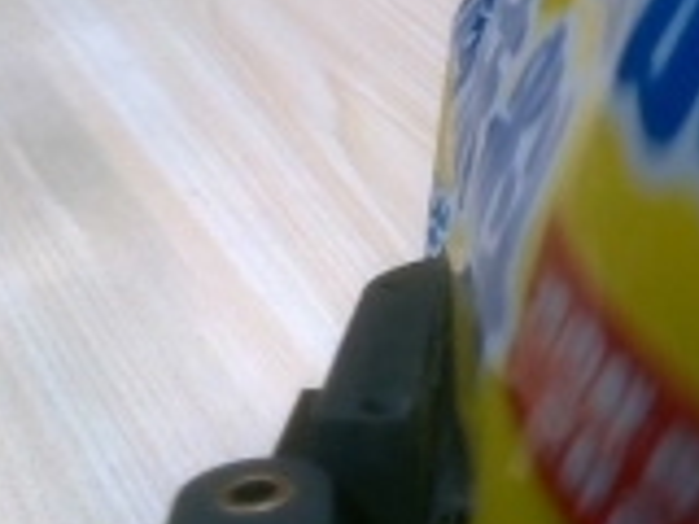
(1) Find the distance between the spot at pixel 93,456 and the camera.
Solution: 7.7 inches
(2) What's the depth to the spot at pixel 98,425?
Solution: 7.9 inches
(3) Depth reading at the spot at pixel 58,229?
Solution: 9.7 inches
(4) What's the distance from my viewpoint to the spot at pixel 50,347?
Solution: 8.5 inches
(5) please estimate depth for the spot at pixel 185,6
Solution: 13.4 inches
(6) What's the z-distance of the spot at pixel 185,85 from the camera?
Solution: 11.9 inches
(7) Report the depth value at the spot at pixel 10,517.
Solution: 7.2 inches
